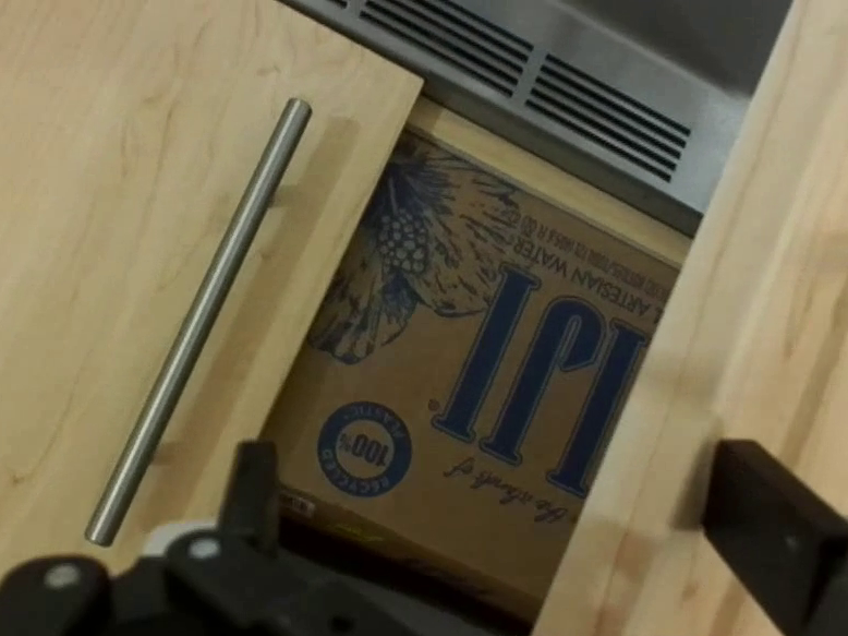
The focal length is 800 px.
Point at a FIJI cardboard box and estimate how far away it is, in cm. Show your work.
Location: (446, 412)
Endpoints: (385, 555), (542, 195)
Apparent span = sqrt((542 - 385)^2 + (555 - 195)^2) = 393 px
Real span: about 19.7 cm
Distance from the camera = focal length * real span / apparent span = 800 * 19.7 / 393 = 40.1 cm
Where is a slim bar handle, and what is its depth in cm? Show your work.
Location: (107, 519)
Endpoints: (96, 542), (302, 101)
Apparent span = sqrt((302 - 96)^2 + (542 - 101)^2) = 487 px
Real span: about 19.6 cm
Distance from the camera = focal length * real span / apparent span = 800 * 19.6 / 487 = 32.2 cm
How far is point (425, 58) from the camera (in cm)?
37.7
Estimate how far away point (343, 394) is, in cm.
37.9
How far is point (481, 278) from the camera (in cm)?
39.6
